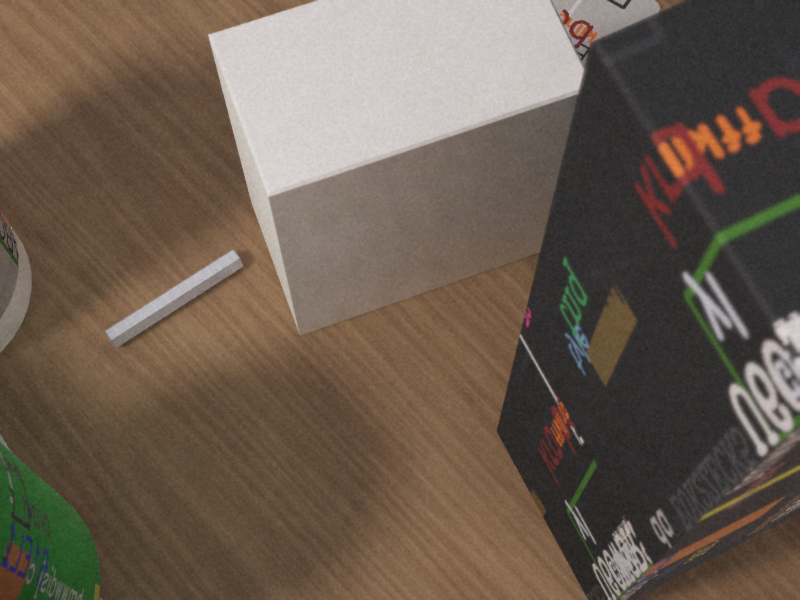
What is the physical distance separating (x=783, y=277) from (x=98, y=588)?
0.820 feet

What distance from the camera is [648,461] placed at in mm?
255

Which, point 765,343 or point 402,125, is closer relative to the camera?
point 765,343

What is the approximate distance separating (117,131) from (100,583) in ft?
0.491

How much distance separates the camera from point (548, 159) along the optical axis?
0.348 m

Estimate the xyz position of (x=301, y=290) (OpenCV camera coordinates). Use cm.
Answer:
(-2.8, -0.3, 36.8)

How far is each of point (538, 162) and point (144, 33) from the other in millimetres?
166

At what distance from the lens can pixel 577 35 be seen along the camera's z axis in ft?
1.442

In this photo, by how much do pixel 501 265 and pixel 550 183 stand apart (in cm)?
5.1

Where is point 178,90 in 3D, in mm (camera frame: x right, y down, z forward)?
(-75, -71, 433)

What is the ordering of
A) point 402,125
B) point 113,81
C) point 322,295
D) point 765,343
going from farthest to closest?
point 113,81, point 322,295, point 402,125, point 765,343

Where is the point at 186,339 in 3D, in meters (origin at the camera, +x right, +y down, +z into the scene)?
(-0.066, 0.012, 0.401)

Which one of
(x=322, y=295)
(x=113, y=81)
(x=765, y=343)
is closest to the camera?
(x=765, y=343)

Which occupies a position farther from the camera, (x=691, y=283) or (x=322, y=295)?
(x=322, y=295)

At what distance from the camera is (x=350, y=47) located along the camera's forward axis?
1.059 ft

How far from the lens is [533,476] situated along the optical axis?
367 millimetres

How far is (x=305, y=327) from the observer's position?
0.396 m

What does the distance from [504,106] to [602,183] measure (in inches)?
4.31

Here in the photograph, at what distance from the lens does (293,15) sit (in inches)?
12.85

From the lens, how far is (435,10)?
327mm

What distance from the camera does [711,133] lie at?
0.184 metres

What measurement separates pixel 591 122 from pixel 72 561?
201 mm
